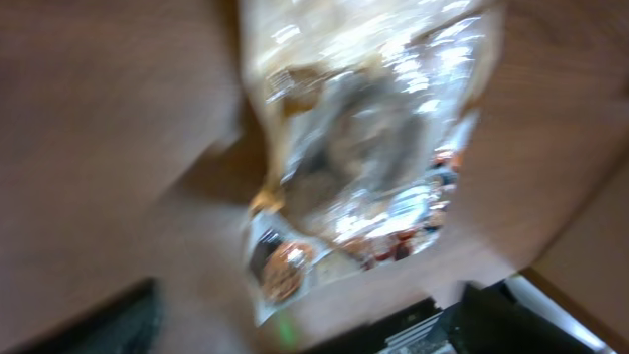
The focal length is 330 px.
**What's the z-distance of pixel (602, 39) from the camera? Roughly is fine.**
Roughly 10 inches.

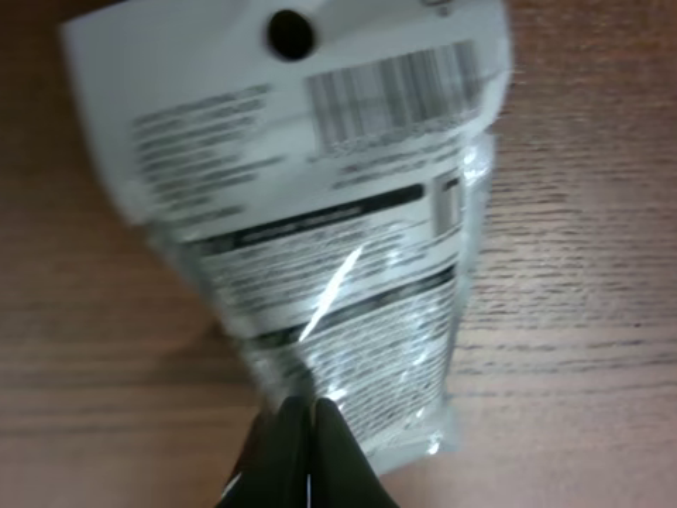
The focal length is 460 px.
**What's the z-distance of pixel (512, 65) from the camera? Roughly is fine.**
Roughly 4 inches.

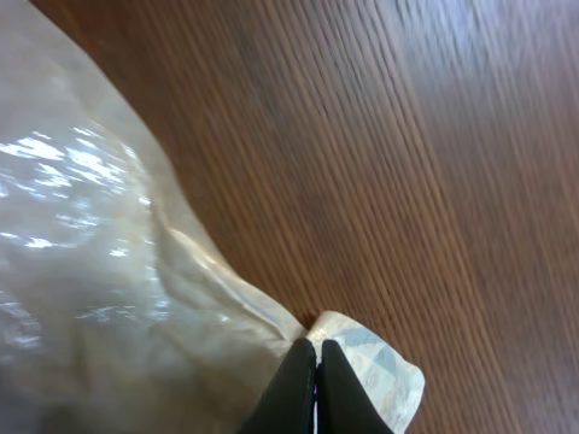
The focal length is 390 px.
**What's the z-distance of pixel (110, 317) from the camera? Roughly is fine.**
Roughly 5 inches.

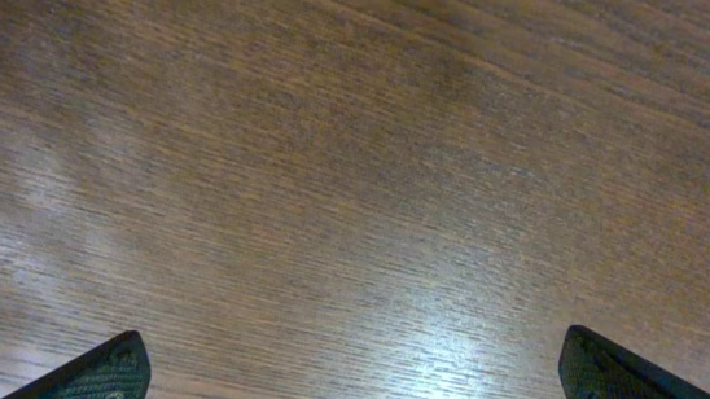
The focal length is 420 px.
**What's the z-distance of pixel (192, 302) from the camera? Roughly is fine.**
Roughly 6 inches.

